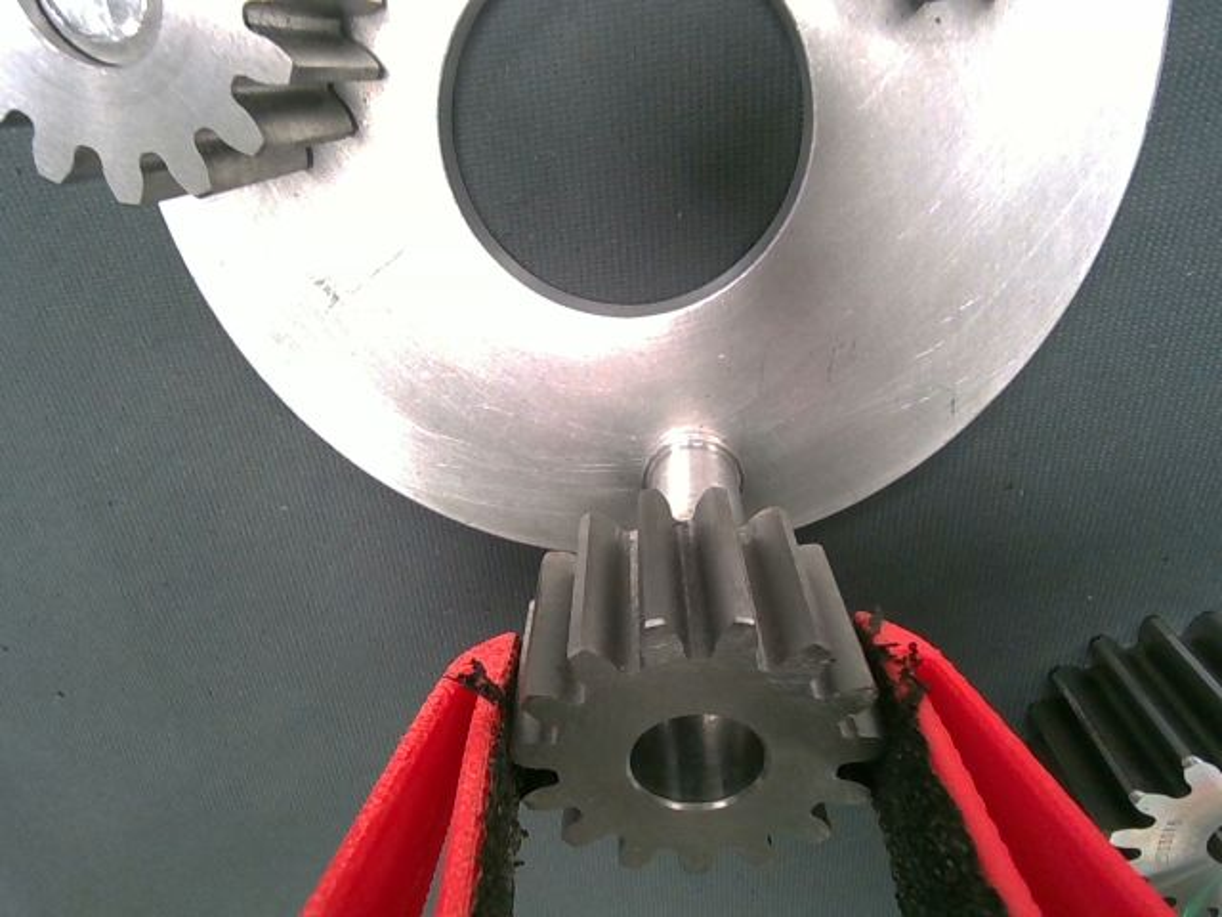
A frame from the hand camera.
The larger gear at (697, 686) and the round silver plate differ in depth, and the closer of them is the larger gear.
From the image, the width of the larger gear at (697, 686) is estimated at 36 millimeters.
The distance separating the round silver plate at (940, 230) and the larger gear at (697, 686) is roughly 71 millimeters.
